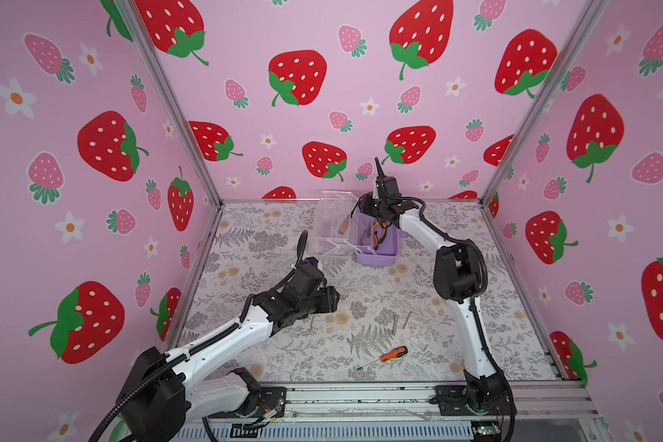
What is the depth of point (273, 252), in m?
1.075
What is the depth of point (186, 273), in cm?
104.4
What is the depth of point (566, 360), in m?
0.846
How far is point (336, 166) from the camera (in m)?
1.148
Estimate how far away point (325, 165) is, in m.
1.145
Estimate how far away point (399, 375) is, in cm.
80.3
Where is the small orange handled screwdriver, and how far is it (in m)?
(403, 350), 0.825 m
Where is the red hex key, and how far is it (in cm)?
(405, 324), 89.4 cm
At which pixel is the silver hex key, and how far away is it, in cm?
(410, 341), 85.7 cm
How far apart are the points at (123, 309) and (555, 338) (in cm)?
125.9
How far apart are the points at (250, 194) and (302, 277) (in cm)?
75.8
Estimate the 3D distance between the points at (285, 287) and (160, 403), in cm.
29.5
